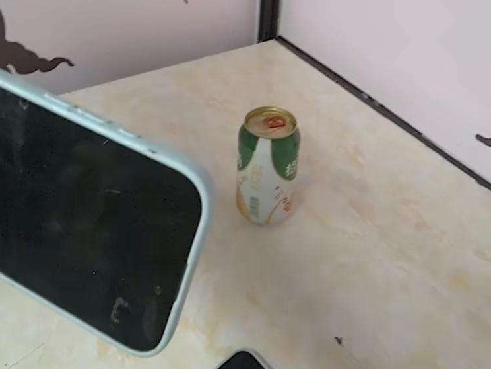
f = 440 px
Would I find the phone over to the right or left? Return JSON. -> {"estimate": "left"}
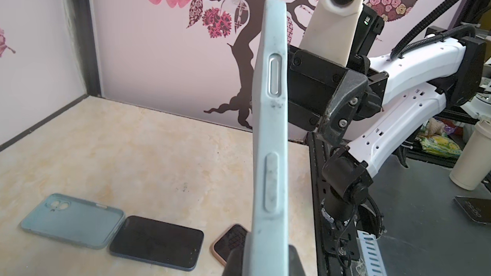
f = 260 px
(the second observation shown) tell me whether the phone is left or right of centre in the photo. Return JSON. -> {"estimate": "left"}
